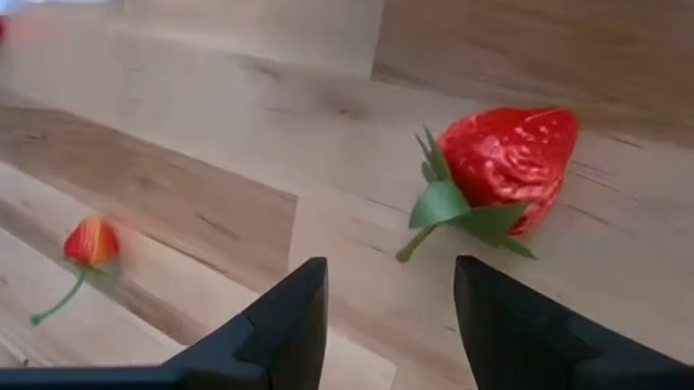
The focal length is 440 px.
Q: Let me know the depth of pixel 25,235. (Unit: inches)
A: 10.5 in
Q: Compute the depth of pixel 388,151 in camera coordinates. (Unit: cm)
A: 13.9 cm
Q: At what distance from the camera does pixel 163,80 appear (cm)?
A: 18.7 cm
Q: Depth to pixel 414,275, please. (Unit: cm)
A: 14.0 cm
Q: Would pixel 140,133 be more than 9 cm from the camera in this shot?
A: yep
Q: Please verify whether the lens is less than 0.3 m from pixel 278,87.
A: yep
